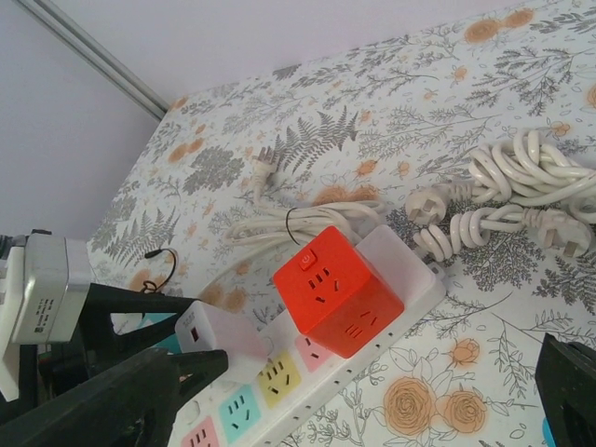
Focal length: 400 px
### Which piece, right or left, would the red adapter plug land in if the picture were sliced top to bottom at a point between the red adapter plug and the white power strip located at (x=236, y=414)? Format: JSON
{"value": "right"}

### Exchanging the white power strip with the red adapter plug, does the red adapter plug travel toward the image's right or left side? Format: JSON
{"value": "left"}

